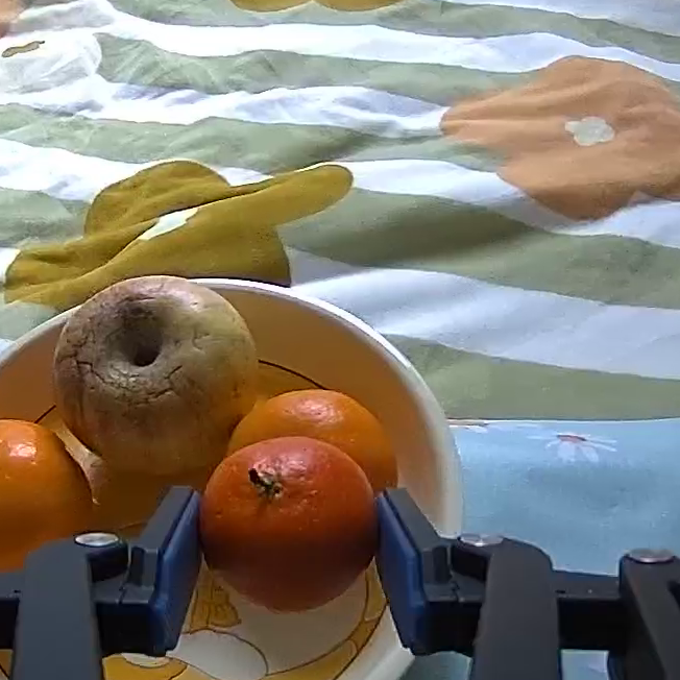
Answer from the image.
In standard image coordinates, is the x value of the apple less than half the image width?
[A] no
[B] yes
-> B
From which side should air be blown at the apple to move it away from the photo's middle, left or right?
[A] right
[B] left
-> A
